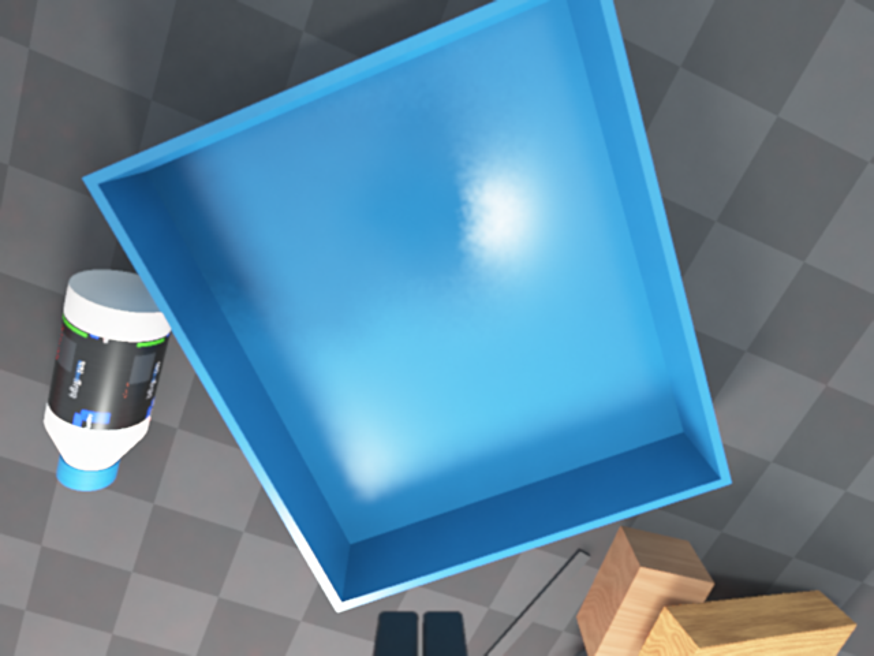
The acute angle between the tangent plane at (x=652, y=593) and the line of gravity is 90 degrees.
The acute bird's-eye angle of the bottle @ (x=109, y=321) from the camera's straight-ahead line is 25 degrees.
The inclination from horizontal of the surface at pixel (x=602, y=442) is 0 degrees.
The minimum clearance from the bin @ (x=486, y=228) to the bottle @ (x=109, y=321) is 7 mm.
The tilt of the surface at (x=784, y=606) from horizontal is 90 degrees.
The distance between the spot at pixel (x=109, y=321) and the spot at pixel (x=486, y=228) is 192 mm.
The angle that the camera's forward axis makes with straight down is 21 degrees.
